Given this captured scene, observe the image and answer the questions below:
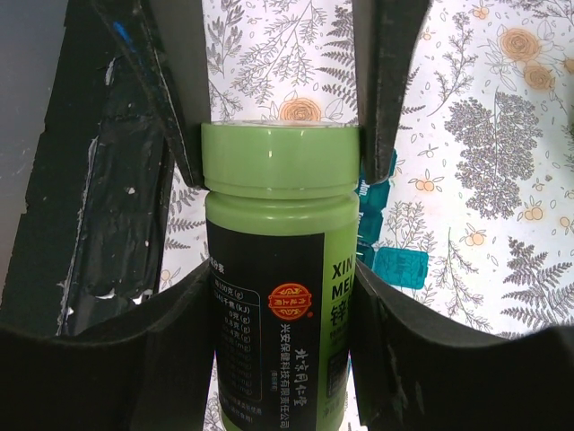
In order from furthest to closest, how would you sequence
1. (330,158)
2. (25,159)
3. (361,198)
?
(25,159), (361,198), (330,158)

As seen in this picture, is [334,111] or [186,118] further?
[334,111]

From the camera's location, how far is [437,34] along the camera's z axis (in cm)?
35.7

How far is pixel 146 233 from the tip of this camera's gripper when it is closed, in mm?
200

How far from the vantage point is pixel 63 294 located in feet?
0.954

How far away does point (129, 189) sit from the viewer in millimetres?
318

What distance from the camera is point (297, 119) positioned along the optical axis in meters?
0.331

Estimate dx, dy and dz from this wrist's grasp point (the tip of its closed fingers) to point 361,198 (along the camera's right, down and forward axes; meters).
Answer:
(0.062, -0.036, 0.137)

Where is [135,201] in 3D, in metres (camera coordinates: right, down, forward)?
(-0.136, -0.016, 0.315)

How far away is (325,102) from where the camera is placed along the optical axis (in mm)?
337

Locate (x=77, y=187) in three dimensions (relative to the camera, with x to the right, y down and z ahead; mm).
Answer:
(-190, -29, 317)

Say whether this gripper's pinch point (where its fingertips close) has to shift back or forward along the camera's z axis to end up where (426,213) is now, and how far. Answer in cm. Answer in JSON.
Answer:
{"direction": "forward", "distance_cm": 15.7}

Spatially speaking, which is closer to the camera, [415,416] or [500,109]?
[415,416]

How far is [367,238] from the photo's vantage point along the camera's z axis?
0.907 ft

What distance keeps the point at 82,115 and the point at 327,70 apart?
0.242 metres

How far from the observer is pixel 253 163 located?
90mm

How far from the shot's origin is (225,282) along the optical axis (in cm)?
10.5

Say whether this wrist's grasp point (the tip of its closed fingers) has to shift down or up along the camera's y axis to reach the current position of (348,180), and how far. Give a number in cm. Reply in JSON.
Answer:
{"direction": "up", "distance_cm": 3.0}

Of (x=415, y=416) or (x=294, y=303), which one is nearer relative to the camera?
(x=415, y=416)

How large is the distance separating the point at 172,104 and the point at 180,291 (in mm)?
52

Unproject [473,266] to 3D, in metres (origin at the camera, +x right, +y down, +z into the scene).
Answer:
(0.157, 0.039, 0.294)

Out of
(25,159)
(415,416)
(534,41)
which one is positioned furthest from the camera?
(534,41)

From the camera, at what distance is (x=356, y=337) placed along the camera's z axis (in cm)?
12.0

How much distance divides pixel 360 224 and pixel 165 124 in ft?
0.681

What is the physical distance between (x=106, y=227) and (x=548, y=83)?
1.439 feet

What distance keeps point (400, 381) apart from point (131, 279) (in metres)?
0.272

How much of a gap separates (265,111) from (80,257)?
0.210 meters
